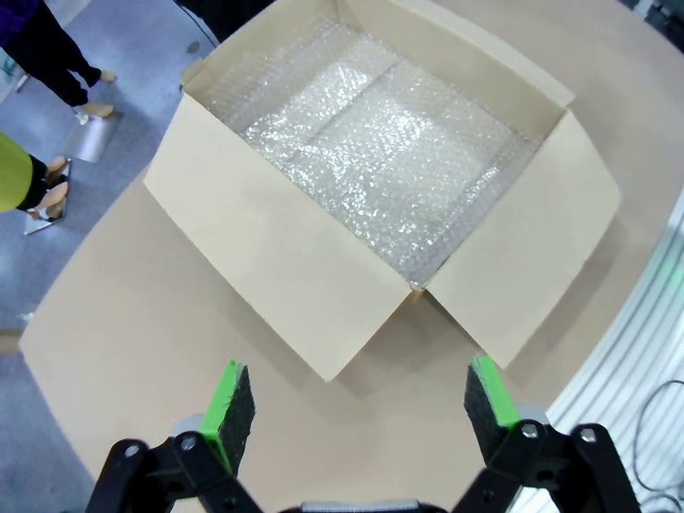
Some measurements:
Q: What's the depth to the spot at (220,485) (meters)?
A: About 0.080 meters.
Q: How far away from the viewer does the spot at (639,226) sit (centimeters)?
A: About 39.7 centimeters.
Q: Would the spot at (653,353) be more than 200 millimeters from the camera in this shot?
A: Yes.
